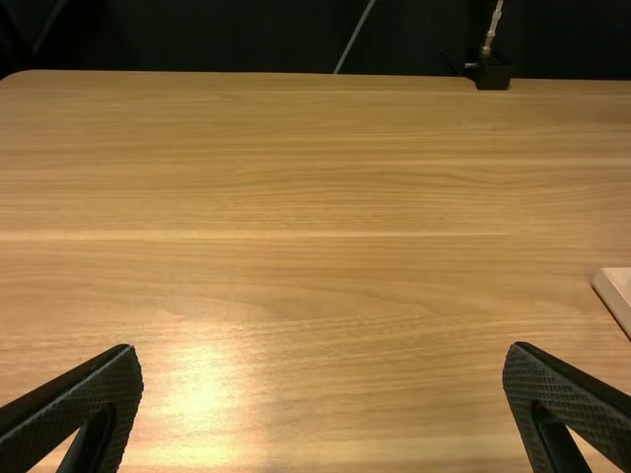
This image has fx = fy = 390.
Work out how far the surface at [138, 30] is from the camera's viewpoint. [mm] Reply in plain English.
The camera sees the surface at [138, 30] at a depth of 560mm.
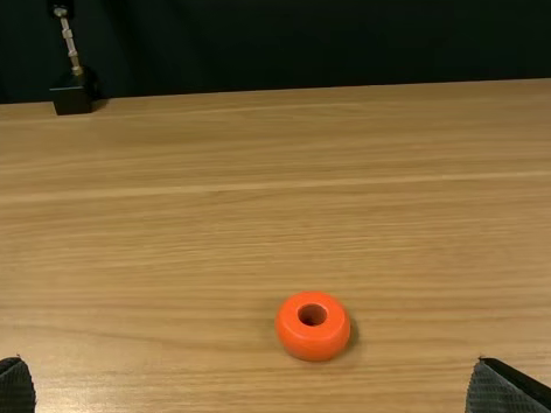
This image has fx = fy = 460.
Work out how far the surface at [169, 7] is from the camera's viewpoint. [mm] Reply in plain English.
The camera sees the surface at [169, 7] at a depth of 655mm.
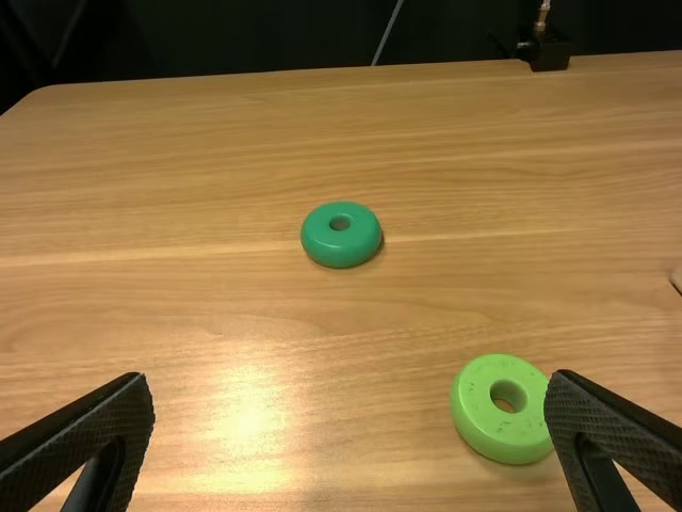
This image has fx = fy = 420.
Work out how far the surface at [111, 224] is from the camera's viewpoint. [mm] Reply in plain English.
The camera sees the surface at [111, 224] at a depth of 338mm.
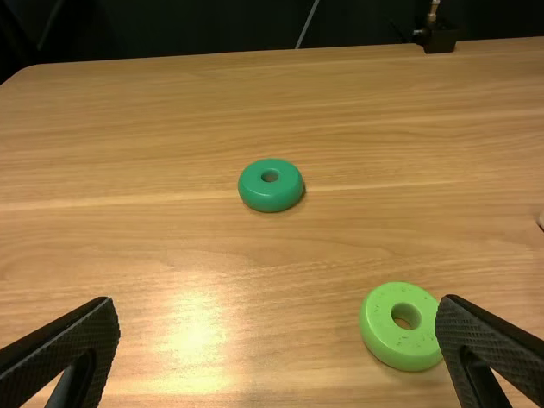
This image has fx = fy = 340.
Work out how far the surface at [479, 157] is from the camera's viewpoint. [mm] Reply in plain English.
The camera sees the surface at [479, 157] at a depth of 334mm.
